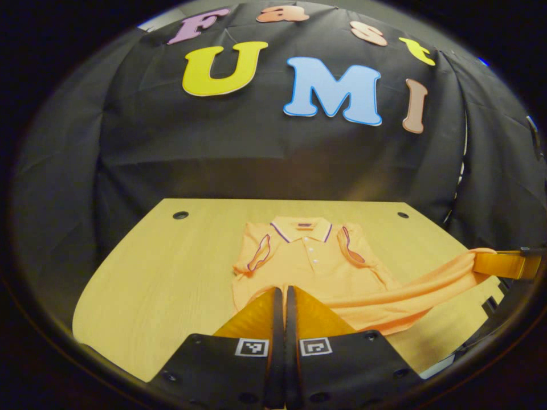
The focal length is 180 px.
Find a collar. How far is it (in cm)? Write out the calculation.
Location: (294, 228)
Endpoints: (275, 229), (330, 230)
Span in pixels = √((330 - 275)² + (230 - 229)²) = 55 px
Real span ≈ 16.1 cm
Depth = focal length · real span / span in pixels = 180 · 16.1 / 55 = 52.7 cm
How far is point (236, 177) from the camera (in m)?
0.655
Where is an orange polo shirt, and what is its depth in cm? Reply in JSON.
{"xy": [307, 252], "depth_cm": 43.3}
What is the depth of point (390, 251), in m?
0.447
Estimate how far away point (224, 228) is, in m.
0.515
